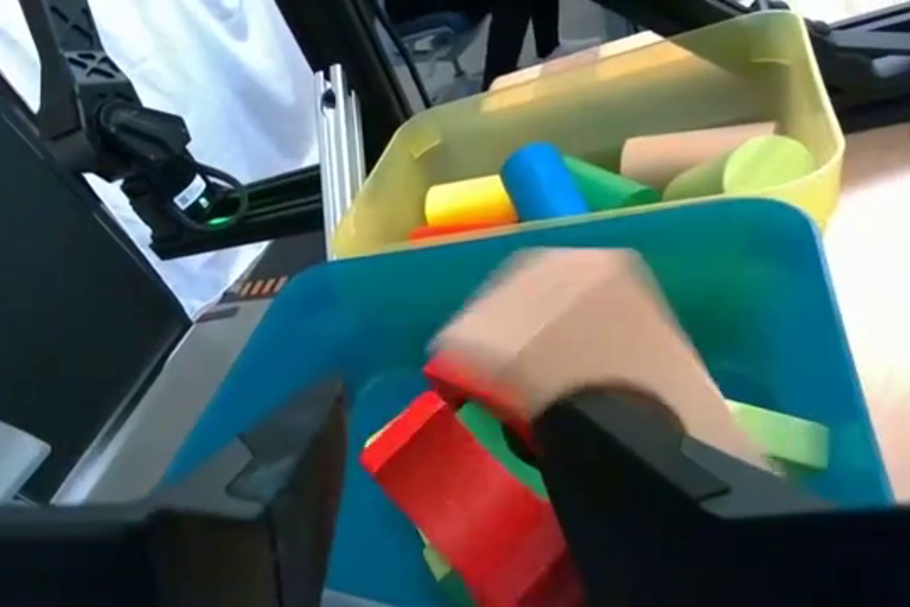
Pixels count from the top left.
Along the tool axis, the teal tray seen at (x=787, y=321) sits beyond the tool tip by 4.9 centimetres.
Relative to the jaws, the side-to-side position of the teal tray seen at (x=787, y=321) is 10.7 centimetres to the right.
